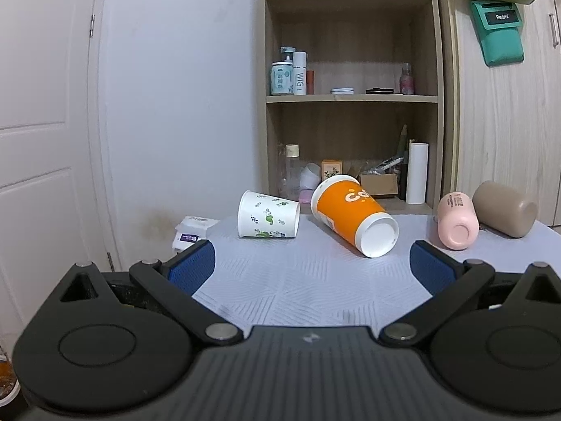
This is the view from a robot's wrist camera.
Prompt: After a left-right flip of the image, is the white tissue pack to the left or right of the tan cup at pixel x=504, y=208?
Response: right

Prompt: Between the white floral paper cup at pixel x=267, y=221 and the pink cup at pixel x=457, y=221, which would max() with key set to pixel x return, the white floral paper cup at pixel x=267, y=221 or the pink cup at pixel x=457, y=221?
Response: the pink cup

Prompt: Looking from the camera, where would a wedge on the white tissue pack stop it from drifting sideways into the pink cup at pixel x=457, y=221, left or right?
Response: right

Prompt: Which side of the white floral paper cup at pixel x=267, y=221, left or right as the camera sees it, would you poke so that it slides farther from the tan cup at pixel x=504, y=208?
Response: right

Prompt: Which direction should the orange paper cup at pixel x=352, y=215 be pushed, toward the camera or away from the camera, so it ends up the same distance from the lens as the white tissue pack?
Response: away from the camera

